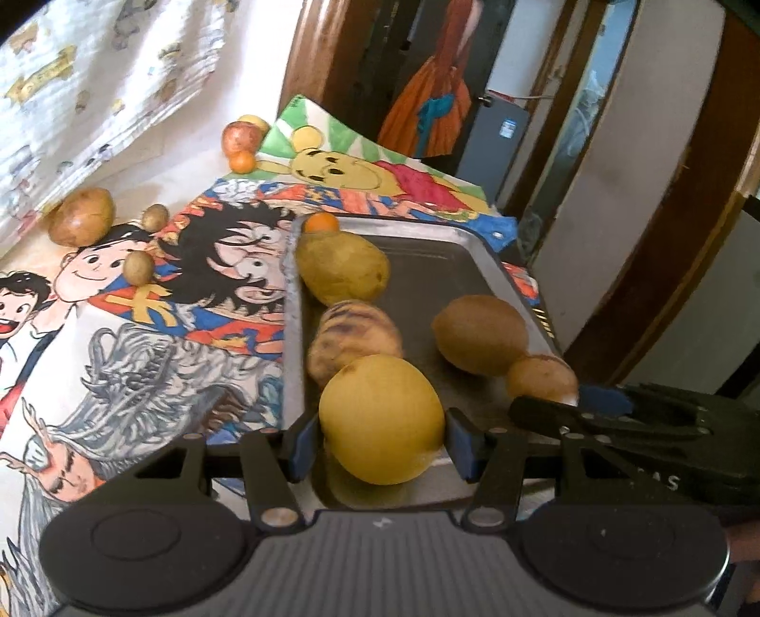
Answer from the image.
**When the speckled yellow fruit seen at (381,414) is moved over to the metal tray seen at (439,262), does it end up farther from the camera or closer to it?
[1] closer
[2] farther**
2

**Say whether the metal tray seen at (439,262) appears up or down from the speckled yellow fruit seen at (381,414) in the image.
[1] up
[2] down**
1

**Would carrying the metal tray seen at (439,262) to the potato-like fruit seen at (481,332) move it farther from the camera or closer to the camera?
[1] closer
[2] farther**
1

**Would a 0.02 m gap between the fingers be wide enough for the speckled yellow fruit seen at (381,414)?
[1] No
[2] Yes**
1

